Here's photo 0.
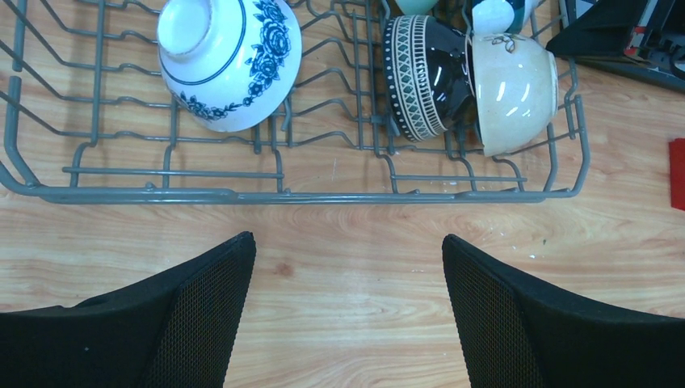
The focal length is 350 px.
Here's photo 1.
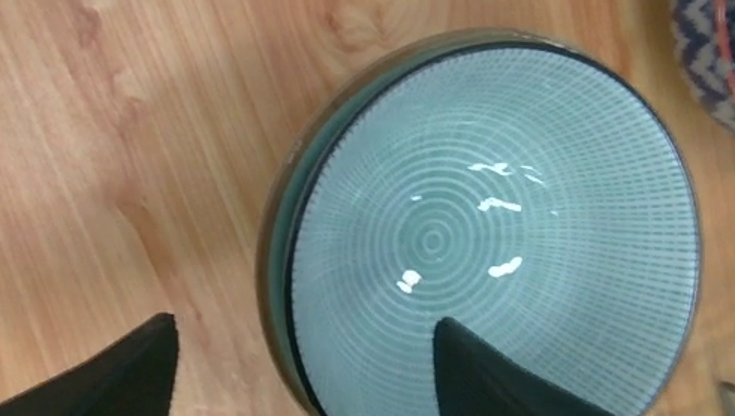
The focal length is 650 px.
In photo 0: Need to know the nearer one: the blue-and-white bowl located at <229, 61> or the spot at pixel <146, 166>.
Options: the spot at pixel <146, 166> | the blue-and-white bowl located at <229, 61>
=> the blue-and-white bowl located at <229, 61>
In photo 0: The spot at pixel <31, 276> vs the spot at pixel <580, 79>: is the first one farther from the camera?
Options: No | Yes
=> No
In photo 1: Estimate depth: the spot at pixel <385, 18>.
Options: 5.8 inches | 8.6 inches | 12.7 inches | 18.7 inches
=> 8.6 inches
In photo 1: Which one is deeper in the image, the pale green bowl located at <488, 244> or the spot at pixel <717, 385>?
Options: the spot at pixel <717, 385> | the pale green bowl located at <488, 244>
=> the spot at pixel <717, 385>
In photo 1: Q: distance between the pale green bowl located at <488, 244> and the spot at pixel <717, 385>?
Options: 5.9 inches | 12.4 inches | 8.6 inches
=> 5.9 inches
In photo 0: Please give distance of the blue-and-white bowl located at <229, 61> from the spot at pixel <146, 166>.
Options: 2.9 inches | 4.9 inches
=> 4.9 inches
